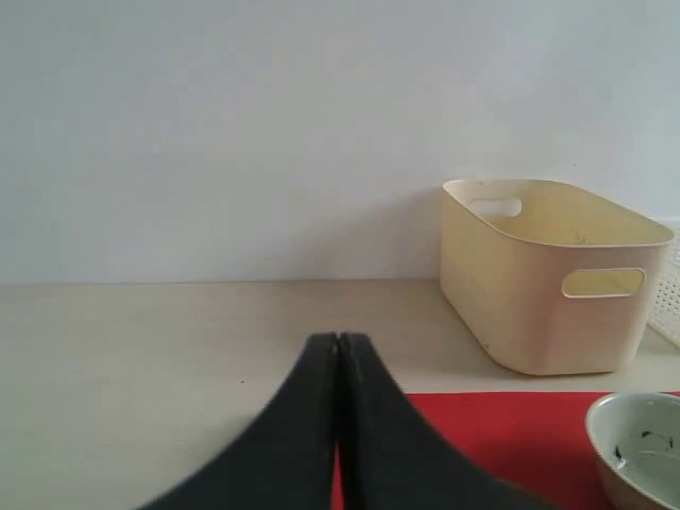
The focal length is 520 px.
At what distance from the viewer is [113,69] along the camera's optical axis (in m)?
0.583

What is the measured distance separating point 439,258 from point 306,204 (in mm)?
195

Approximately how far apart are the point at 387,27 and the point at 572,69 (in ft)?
0.743

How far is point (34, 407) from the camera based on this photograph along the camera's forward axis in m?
0.450

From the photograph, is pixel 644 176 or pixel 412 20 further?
pixel 644 176

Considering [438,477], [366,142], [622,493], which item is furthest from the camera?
[366,142]

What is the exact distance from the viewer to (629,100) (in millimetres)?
641

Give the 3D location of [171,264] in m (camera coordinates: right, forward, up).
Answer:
(-0.214, 0.675, -0.042)

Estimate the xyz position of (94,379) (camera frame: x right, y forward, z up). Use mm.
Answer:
(-226, 488, -137)

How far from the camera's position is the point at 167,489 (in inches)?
14.68

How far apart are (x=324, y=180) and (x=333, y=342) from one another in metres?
0.546

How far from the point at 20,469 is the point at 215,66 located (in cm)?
42.3

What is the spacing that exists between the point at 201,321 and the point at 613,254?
1.389 ft

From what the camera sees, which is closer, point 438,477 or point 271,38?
point 438,477

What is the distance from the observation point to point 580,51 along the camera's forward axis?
614 mm

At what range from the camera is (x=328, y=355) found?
0.103 metres

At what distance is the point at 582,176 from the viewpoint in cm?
67.5

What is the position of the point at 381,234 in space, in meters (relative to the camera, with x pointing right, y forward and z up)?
(0.058, 0.683, -0.004)

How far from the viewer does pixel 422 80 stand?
24.11 inches

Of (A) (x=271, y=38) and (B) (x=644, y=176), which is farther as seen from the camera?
(B) (x=644, y=176)

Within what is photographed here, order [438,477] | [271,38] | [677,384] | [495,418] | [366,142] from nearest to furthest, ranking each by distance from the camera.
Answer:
[438,477], [495,418], [677,384], [271,38], [366,142]

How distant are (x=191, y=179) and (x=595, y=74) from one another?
498mm

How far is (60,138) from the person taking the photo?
1.987 feet
